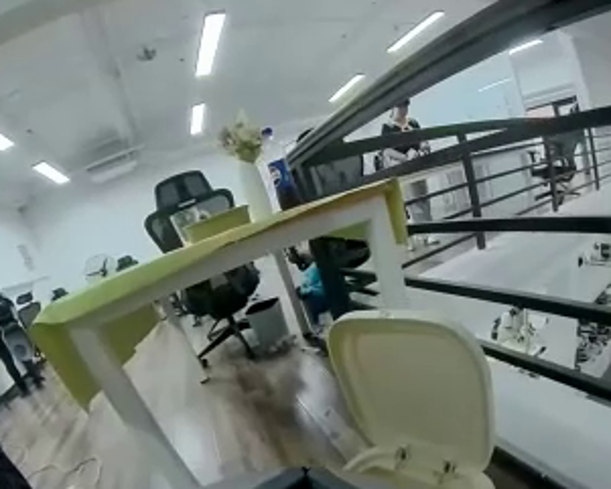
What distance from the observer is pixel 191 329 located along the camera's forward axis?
298.5 cm

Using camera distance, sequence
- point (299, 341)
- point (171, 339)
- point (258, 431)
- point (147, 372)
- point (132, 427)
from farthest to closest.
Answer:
1. point (171, 339)
2. point (147, 372)
3. point (299, 341)
4. point (258, 431)
5. point (132, 427)

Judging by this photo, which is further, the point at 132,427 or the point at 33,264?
the point at 33,264

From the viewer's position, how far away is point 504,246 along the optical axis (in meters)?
2.083

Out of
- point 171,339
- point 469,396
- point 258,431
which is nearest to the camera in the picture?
point 469,396

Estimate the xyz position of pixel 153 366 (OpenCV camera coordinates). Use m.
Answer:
(-1.292, 0.971, 2.260)

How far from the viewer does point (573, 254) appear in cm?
233.7

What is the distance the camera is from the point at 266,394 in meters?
1.330

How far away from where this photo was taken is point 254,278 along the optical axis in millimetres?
1995

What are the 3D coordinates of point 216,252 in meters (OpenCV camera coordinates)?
(-0.175, 0.012, 0.595)

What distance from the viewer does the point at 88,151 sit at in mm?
4946

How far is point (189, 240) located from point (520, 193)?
9.124 feet

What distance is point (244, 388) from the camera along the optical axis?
1.457 meters

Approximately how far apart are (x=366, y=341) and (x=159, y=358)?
2.641 metres

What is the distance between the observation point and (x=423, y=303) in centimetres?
172.3

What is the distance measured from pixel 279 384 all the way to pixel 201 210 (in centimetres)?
105.9

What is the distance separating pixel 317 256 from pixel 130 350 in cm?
101.7

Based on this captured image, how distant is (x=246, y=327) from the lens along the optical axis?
6.899 feet

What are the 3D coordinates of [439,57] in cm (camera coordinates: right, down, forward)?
(27.5, -40.6, 60.3)

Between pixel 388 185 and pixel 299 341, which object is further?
pixel 299 341

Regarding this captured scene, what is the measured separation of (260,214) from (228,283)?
95.7 centimetres

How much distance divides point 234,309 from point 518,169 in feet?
8.022

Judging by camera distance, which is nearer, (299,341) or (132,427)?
(132,427)
